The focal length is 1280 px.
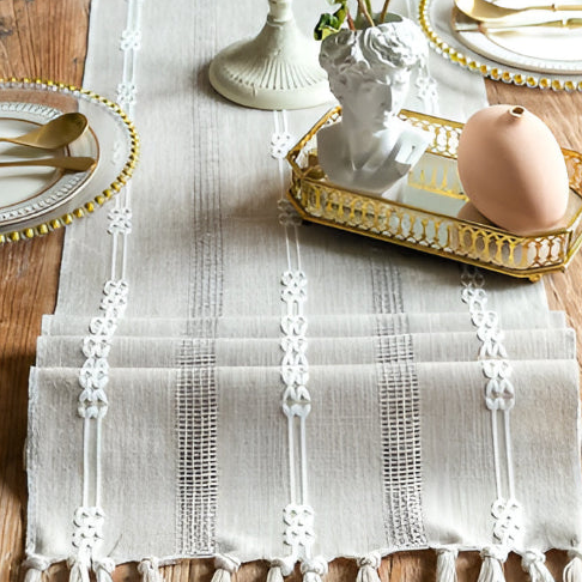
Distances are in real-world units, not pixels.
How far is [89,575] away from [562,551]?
0.29m

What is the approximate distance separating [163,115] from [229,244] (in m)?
0.21

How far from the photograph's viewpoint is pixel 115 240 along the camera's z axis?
1000mm

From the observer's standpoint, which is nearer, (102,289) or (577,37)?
(102,289)

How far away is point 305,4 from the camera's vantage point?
1.29 metres

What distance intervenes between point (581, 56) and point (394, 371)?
19.4 inches

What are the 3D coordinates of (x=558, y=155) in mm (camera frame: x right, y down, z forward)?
(197, -100, 946)

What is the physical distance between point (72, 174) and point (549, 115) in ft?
1.37

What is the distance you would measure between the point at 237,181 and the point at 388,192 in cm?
14

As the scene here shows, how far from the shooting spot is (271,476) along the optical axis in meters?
0.81

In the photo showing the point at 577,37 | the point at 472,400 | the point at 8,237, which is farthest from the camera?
the point at 577,37

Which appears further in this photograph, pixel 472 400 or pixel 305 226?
pixel 305 226

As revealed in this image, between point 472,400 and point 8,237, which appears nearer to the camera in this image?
point 472,400

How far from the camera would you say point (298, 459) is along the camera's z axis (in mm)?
818

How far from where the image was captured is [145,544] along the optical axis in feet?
2.57

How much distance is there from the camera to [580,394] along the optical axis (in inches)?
33.8

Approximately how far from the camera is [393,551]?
2.55 feet

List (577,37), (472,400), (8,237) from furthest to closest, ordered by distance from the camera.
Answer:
1. (577,37)
2. (8,237)
3. (472,400)

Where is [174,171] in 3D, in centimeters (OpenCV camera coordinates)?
(-10, -10, 108)

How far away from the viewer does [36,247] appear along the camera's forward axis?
100 centimetres

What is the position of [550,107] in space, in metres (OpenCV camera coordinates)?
(0.23, -0.16, 1.14)

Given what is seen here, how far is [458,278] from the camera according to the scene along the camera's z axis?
949mm

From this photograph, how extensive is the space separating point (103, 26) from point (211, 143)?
24 cm
